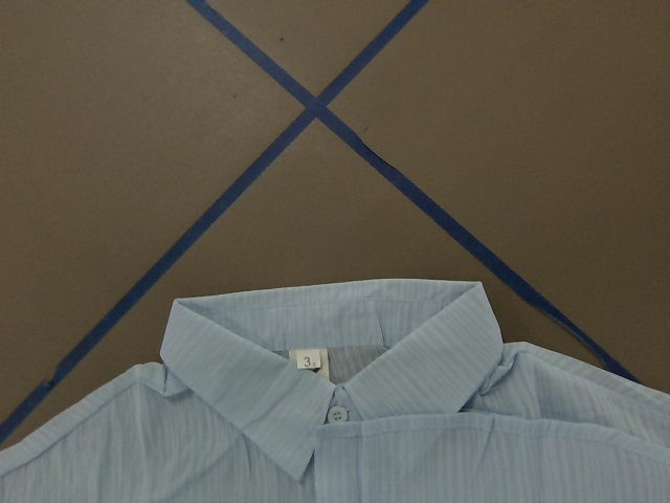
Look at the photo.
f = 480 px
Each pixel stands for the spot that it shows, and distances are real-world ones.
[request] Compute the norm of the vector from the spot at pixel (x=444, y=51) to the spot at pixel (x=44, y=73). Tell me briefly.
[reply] Straight line: 305 millimeters.
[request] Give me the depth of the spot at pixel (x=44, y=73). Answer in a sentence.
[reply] It's roughly 375 millimeters from the lens.
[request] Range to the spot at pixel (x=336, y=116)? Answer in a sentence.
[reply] I'd say 340 millimeters.
